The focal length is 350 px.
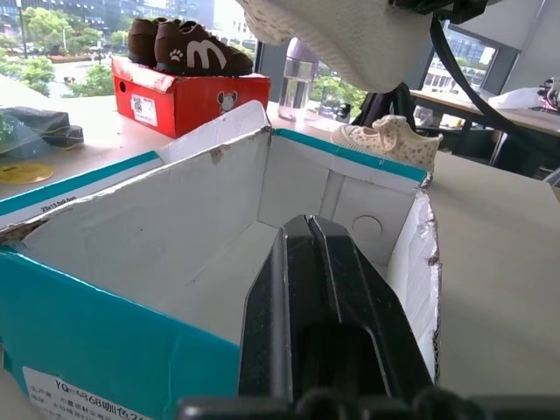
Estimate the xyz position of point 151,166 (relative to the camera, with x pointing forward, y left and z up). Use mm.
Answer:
(341, 126, 46)

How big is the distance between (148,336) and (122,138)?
1.380ft

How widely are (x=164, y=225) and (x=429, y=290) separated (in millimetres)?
135

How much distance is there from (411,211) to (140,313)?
8.24 inches

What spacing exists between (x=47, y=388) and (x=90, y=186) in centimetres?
19.8

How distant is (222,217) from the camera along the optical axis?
251 millimetres

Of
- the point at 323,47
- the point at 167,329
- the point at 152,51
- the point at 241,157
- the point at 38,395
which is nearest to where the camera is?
the point at 167,329

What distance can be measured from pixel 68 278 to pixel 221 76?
1.530ft

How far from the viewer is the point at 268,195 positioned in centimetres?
30.1

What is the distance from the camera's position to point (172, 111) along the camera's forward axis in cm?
46.7

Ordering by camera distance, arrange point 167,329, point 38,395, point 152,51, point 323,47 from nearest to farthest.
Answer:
1. point 167,329
2. point 38,395
3. point 323,47
4. point 152,51

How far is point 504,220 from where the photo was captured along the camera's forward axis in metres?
0.44

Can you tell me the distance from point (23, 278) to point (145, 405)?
0.06m

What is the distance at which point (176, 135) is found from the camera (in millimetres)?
484

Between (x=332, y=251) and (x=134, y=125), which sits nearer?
(x=332, y=251)

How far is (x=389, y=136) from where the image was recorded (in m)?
0.50

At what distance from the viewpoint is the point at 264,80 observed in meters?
0.59

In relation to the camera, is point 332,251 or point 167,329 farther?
point 167,329

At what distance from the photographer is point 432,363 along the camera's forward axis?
0.10 metres

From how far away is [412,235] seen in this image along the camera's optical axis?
21.5cm

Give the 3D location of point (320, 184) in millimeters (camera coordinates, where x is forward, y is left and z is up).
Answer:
(281, -34, 23)

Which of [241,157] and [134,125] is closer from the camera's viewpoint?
[241,157]

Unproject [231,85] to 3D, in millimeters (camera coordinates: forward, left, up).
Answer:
(529, 73, 197)
